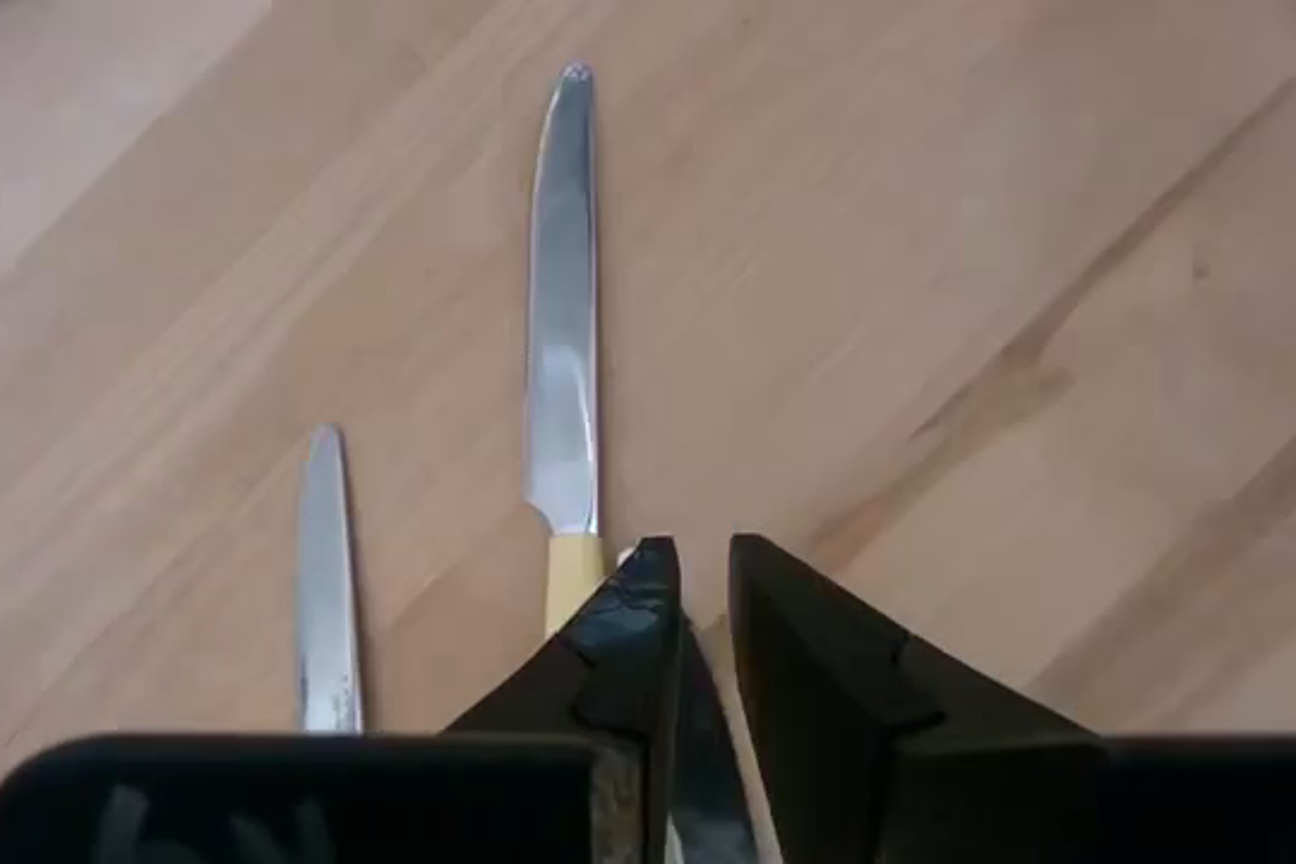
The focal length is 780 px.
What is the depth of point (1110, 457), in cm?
14.8
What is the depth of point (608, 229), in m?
0.173
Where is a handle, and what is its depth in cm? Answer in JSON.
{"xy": [577, 567], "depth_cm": 15.8}
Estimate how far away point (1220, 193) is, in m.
0.152
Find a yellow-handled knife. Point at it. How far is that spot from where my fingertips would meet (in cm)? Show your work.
Where the fingertips would meet: at (695, 576), depth ≈ 11.0 cm
Yellow-handled knife: at (560, 320), depth ≈ 16.8 cm
Ahead = object depth − fingertip depth = 16.8 − 11.0 = 5.8 cm
Right of the fingertips ≈ -2.4 cm
Down from the fingertips ≈ -4.5 cm
Distance = √(ahead² + right² + down²) = √(5.8² + (-2.4)² + (-4.5)²) = 7.7 cm
